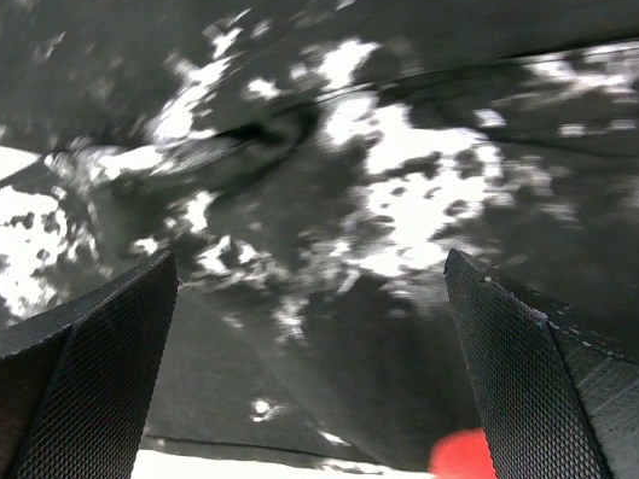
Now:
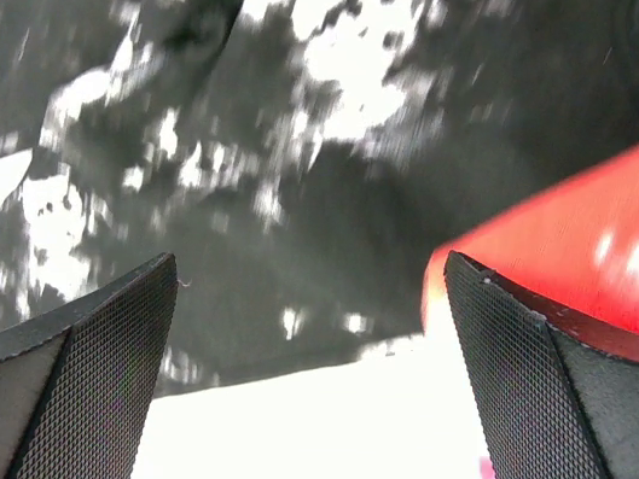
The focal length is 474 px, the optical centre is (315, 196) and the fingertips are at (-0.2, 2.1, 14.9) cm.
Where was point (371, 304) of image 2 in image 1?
[356, 435]
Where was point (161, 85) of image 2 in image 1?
[213, 171]
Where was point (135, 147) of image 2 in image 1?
[158, 212]
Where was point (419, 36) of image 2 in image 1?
[481, 214]
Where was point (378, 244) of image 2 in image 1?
[384, 382]
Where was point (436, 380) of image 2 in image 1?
out of view
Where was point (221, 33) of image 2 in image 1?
[291, 140]
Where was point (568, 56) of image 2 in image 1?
[603, 274]
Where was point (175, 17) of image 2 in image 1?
[252, 113]
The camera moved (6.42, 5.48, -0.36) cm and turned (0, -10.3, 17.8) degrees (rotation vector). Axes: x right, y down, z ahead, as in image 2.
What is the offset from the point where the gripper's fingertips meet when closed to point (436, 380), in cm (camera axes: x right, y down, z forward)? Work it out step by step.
In image 1: out of view, so can't triangulate
Estimated depth: about 27.4 cm
Right of the camera = (x - centre x) * depth / focal length = (436 - 315) * 27.4 / 474 = 7.0 cm
Down from the camera = (y - centre y) * depth / focal length = (380 - 196) * 27.4 / 474 = 10.6 cm
Offset = (right, down, depth) - fingertips = (7.0, 10.6, 27.4) - (-0.2, 2.1, 14.9) = (7.2, 8.5, 12.5) cm
Between the fingers? no
